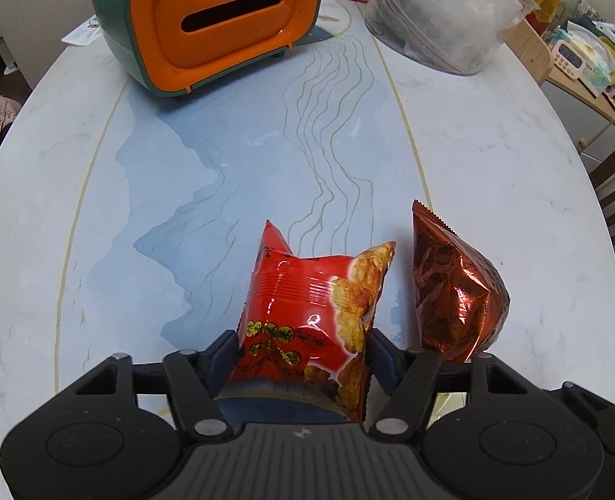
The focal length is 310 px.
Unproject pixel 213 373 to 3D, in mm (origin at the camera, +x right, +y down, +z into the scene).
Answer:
(-34, 44, 101)

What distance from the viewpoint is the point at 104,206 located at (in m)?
0.21

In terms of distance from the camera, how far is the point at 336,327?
12.9cm

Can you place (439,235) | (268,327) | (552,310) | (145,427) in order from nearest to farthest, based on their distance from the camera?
(145,427) < (268,327) < (439,235) < (552,310)

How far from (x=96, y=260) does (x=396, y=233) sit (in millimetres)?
226

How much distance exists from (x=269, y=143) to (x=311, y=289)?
0.505ft

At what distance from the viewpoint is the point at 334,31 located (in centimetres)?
32.6

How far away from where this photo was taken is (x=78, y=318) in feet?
0.57

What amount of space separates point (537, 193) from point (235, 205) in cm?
30.9

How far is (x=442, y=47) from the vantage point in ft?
0.95

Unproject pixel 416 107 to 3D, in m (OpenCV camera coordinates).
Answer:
(0.112, -0.148, 0.283)

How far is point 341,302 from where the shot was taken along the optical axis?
134 mm

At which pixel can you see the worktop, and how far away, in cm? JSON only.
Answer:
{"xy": [490, 160], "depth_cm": 27.0}

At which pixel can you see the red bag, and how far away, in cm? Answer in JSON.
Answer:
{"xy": [310, 309], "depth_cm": 13.1}

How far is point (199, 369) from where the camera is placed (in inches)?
3.83

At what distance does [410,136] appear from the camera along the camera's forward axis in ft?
0.87

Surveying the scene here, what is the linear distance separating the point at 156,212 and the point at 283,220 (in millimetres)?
96

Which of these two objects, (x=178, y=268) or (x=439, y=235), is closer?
(x=439, y=235)

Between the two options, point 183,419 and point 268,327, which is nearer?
point 183,419
